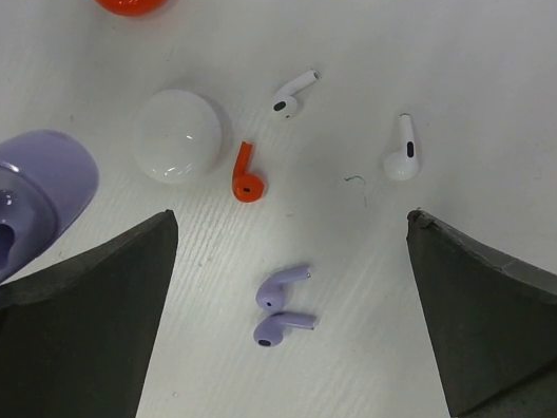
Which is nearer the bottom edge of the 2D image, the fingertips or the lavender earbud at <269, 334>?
The lavender earbud at <269, 334>.
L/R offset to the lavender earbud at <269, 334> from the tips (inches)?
Left: 0.5in.
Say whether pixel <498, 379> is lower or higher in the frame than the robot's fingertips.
Lower.
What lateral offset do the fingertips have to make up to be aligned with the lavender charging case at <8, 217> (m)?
Left: 0.084m.
